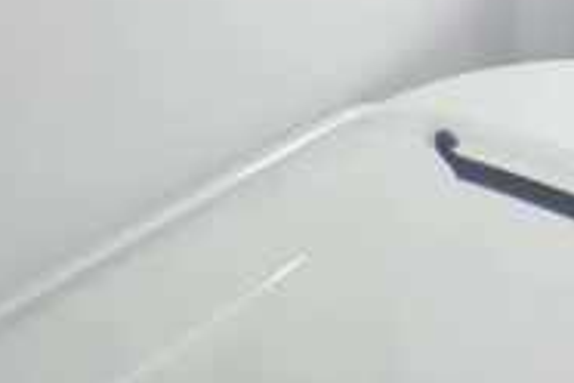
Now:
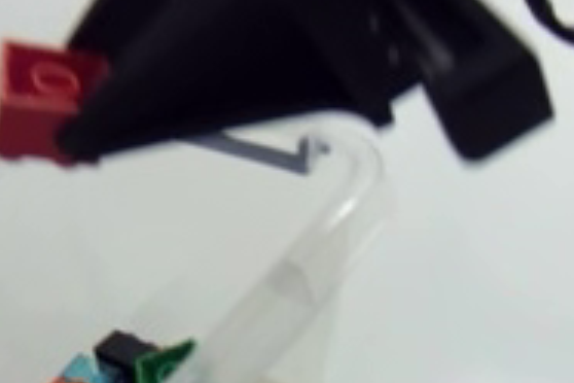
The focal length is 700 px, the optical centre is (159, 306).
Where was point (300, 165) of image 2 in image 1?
out of view
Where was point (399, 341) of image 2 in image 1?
out of view
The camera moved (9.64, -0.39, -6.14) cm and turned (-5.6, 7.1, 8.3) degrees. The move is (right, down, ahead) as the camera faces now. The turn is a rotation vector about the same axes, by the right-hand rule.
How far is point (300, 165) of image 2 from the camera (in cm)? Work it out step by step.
In image 1: out of view, so can't triangulate
Depth by eye ≈ 25.0 cm
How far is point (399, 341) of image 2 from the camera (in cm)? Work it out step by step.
In image 1: out of view, so can't triangulate
Depth by eye ≈ 38.4 cm
